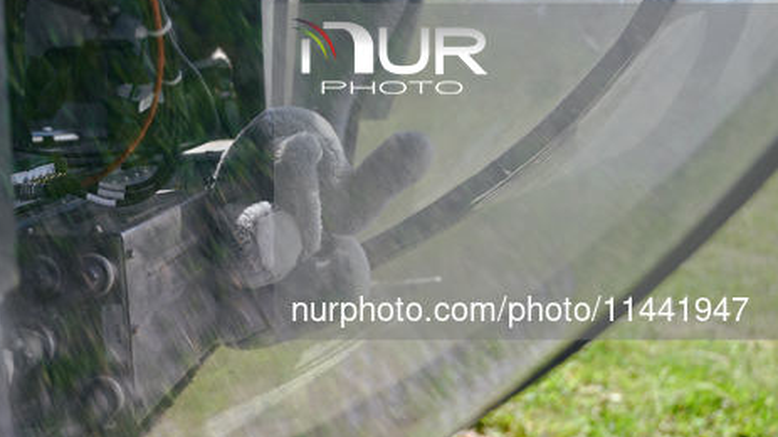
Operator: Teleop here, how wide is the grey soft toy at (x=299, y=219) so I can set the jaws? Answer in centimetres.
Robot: Looks like 16.8 cm.
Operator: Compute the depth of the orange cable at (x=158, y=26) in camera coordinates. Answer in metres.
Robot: 0.725 m.
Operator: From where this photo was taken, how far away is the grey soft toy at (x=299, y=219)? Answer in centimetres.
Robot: That's 78.6 cm.
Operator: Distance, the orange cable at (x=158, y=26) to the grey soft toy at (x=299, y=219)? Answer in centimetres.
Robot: The distance is about 21.0 cm.
